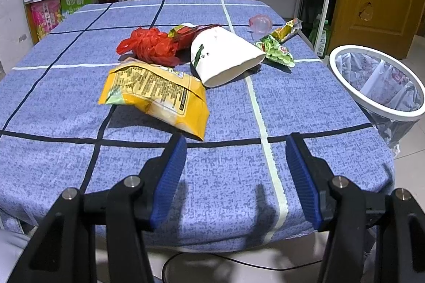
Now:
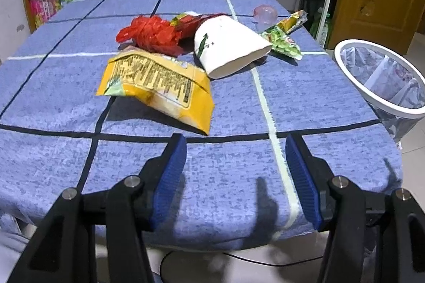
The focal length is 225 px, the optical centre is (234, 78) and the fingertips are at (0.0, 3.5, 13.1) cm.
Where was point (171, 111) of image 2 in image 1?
[167, 118]
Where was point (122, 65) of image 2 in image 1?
[121, 75]
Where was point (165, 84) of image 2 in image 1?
[161, 93]
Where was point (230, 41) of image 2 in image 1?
[225, 51]
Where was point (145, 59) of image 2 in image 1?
[143, 70]
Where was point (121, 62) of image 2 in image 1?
[121, 73]
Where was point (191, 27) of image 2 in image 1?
[188, 38]
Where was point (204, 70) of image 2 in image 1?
[200, 79]
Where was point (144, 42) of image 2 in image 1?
[142, 53]
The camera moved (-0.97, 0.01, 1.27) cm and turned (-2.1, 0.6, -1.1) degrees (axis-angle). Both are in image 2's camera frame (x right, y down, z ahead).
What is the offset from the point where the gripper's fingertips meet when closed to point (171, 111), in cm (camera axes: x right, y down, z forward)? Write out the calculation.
Match in image 1: (167, 118)
Lens distortion: small
Corrected for the turn = (167, 118) rotated by (2.1, -0.6, 1.1) degrees = (164, 108)
Shift in x = 164 - 171 = -7 px, too small to triangulate
Depth by eye ≈ 18.6 cm
Right of the camera ≈ -5.5 cm
Down from the camera ≈ 2.8 cm
Offset = (right, down, depth) - fingertips = (-5.5, 2.8, 18.6) - (0.0, 3.5, 13.1) = (-5.5, -0.7, 5.5) cm
Between the fingers? no
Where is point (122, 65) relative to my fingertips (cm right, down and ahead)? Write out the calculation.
Match in image 1: (121, 75)
Lens distortion: too large to triangulate
Depth by eye ≈ 19.5 cm
Right of the camera ≈ -10.8 cm
Down from the camera ≈ -1.3 cm
Offset = (right, down, depth) - fingertips = (-10.8, -1.3, 19.5) - (0.0, 3.5, 13.1) = (-10.8, -4.8, 6.4) cm
Between the fingers? no
